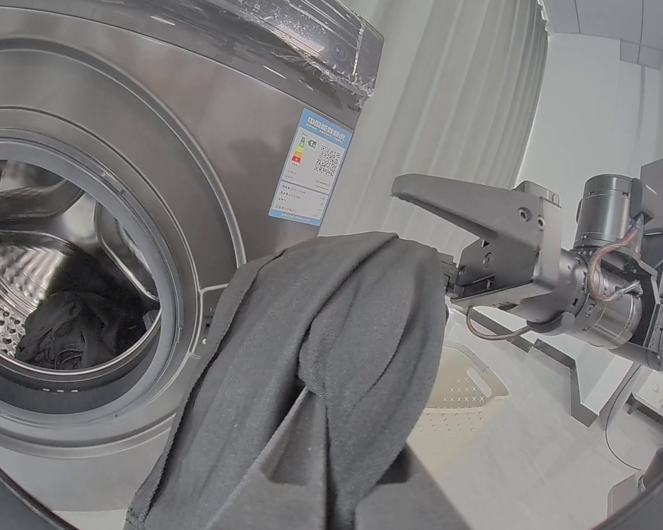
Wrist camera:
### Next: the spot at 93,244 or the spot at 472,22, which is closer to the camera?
the spot at 93,244

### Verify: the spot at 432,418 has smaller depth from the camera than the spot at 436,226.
yes

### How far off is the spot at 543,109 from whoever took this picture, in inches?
66.8in

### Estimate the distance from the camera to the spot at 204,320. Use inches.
10.5in

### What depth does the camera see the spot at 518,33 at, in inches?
43.4in

